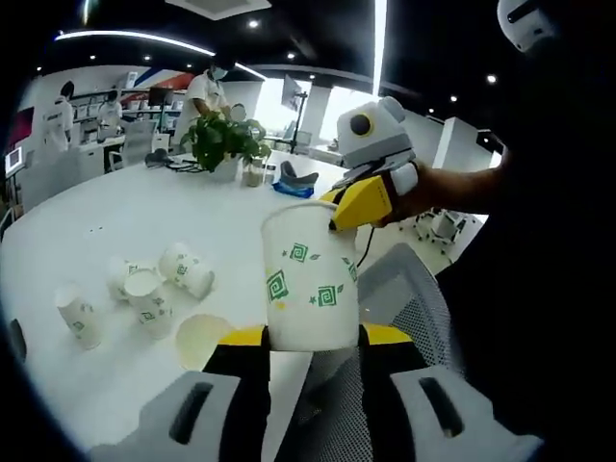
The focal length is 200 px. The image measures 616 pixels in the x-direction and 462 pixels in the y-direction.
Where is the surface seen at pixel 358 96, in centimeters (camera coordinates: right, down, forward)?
(127.4, -366.5, 464.0)

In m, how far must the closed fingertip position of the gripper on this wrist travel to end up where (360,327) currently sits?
0.04

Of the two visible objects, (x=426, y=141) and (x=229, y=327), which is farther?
(x=426, y=141)

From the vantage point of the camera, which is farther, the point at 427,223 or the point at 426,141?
the point at 426,141

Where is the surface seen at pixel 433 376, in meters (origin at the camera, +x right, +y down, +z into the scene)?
(0.042, 0.051, 0.047)

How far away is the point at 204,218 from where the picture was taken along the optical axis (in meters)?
0.51

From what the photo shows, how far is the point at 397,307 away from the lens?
0.859ft

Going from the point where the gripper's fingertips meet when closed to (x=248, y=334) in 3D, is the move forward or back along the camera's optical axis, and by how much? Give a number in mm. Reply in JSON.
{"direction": "back", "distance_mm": 33}

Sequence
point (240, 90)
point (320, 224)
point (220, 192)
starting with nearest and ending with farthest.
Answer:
point (320, 224) < point (220, 192) < point (240, 90)

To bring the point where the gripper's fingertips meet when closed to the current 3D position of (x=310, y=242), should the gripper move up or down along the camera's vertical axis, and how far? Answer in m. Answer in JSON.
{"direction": "up", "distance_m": 0.044}

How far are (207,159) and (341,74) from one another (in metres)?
5.00

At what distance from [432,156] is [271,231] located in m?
5.97

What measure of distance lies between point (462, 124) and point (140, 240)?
5493 millimetres

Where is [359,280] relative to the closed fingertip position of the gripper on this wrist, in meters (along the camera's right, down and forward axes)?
(0.088, 0.042, 0.230)

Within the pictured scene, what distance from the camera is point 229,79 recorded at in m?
4.76

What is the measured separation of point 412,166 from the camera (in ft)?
0.49

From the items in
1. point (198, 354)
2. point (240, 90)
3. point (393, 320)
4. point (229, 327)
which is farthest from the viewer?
point (240, 90)

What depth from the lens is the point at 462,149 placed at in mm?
3513

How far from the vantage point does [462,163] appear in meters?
3.61

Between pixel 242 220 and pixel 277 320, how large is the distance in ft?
1.63

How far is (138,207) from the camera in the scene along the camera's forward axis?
0.46 m

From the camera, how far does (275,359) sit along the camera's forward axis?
23.9cm

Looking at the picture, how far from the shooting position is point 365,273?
34.1 centimetres

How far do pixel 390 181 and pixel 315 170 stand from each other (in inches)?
52.69

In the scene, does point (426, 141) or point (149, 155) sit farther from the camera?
point (426, 141)

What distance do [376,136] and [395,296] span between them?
0.731ft

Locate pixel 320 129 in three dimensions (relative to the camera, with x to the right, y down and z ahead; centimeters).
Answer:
(21.4, -277.0, 514.3)
